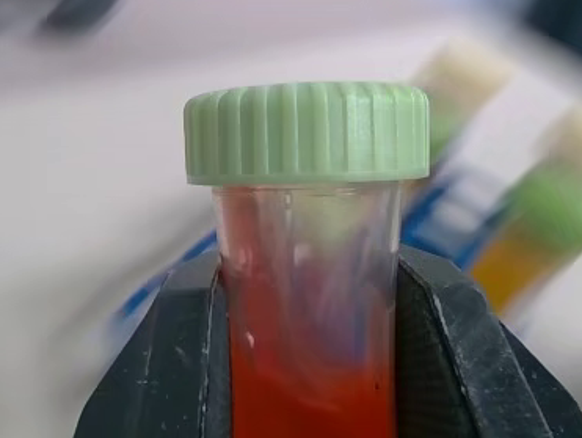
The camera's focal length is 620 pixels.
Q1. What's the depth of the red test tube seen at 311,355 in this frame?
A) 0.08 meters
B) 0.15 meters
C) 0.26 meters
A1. A

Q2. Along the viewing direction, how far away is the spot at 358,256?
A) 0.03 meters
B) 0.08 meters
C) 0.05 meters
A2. B

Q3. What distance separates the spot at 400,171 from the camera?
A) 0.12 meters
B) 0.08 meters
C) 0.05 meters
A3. B

